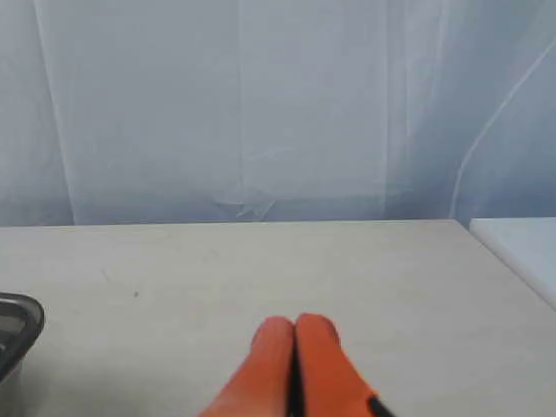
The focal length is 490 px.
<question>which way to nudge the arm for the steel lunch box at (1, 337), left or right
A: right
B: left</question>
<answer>B: left</answer>
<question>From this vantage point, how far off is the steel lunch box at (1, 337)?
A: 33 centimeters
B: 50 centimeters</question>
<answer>A: 33 centimeters</answer>
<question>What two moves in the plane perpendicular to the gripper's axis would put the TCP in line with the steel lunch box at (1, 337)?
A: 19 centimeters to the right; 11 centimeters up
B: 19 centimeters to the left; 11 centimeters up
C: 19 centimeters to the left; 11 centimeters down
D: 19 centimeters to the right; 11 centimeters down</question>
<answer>C: 19 centimeters to the left; 11 centimeters down</answer>
